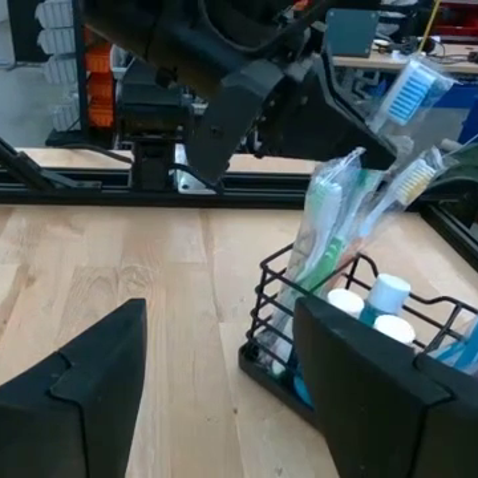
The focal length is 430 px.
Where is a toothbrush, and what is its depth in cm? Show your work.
Location: (408, 186)
Opposite edges: (359, 235), (428, 165)
Apparent span = sqrt((428 - 359)^2 + (235 - 165)^2) = 98 px
Real span ≈ 6.1 cm
Depth = focal length * real span / apparent span = 430 * 6.1 / 98 = 26.8 cm
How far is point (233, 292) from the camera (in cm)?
42.6
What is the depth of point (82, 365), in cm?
6.9
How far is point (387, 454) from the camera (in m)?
0.07
